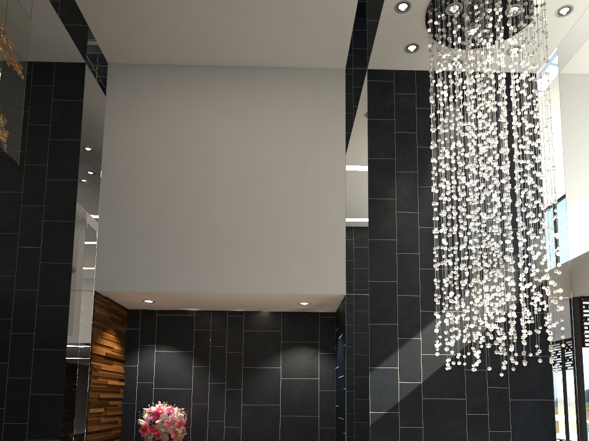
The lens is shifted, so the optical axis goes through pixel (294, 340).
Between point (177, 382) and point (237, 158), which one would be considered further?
point (177, 382)

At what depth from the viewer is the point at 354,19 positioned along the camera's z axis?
19.3 feet

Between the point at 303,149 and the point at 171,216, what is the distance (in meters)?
1.97

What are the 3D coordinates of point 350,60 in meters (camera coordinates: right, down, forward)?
(0.74, -3.71, 6.58)

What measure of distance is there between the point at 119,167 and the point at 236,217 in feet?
5.48

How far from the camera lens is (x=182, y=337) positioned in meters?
7.56

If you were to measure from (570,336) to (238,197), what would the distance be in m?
4.64

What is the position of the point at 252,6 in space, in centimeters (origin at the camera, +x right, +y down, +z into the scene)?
(-48, -384, 571)

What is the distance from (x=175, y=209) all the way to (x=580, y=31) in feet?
17.9

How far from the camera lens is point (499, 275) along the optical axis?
16.5ft

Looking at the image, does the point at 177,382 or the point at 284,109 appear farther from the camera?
the point at 177,382

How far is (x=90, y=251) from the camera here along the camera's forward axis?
6372 mm

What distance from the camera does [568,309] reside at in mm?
6401

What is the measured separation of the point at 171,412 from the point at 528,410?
182 inches

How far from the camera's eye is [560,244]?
6506 mm

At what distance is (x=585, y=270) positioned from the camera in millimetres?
6139

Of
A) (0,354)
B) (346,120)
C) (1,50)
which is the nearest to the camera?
(1,50)

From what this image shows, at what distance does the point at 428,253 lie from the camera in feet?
21.2

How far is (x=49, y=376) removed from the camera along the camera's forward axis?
243 inches

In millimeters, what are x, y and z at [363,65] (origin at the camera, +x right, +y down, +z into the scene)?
(935, -3697, 6688)

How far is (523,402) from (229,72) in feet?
19.1

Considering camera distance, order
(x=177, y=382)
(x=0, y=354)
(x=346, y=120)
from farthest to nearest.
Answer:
(x=177, y=382), (x=346, y=120), (x=0, y=354)

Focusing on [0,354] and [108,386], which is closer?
[0,354]
